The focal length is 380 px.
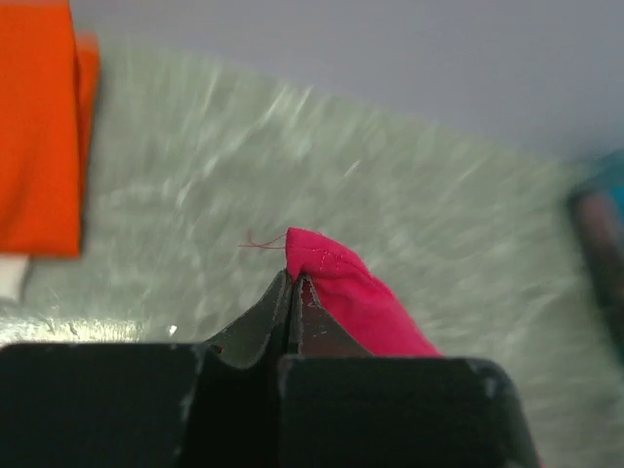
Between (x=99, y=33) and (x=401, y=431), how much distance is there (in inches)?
17.41

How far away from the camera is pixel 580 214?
55.2 cm

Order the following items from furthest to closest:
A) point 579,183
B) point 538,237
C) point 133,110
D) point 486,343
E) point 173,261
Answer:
point 579,183
point 538,237
point 486,343
point 133,110
point 173,261

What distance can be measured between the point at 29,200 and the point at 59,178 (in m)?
0.02

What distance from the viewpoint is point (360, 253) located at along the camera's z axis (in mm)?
410

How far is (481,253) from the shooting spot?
1.598 feet

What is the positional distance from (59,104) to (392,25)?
11.83 inches

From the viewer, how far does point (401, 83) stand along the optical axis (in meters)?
0.44

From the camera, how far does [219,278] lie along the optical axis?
34.1 centimetres

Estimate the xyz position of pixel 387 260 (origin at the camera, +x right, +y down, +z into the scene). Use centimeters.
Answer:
(8.5, 2.7, 42.2)

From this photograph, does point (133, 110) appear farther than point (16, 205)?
Yes

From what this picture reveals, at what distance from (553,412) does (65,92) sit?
60.6cm

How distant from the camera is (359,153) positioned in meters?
0.45

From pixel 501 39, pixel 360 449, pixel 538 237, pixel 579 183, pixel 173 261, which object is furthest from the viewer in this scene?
pixel 579 183

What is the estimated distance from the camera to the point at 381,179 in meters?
0.45

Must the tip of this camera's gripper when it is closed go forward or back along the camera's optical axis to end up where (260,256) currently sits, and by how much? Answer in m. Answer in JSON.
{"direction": "forward", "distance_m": 0.214}

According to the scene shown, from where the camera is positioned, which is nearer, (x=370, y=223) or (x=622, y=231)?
(x=370, y=223)

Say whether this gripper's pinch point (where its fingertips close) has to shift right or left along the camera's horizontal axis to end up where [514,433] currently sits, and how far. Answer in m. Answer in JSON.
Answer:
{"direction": "right", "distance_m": 0.022}

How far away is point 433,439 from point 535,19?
1.491ft

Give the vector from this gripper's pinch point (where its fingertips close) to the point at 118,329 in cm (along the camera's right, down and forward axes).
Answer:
(-14.5, 5.5, 14.8)

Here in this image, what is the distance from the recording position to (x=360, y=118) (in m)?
0.47

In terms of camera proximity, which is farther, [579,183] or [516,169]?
[579,183]

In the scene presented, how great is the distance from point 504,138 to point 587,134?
0.12m

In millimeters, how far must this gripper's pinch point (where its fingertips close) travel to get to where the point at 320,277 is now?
13

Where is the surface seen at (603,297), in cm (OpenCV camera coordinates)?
(42.0, 8.8, 54.2)

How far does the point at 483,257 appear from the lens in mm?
487

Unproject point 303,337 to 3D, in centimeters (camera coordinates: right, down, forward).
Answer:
(-0.2, 2.2, 8.4)
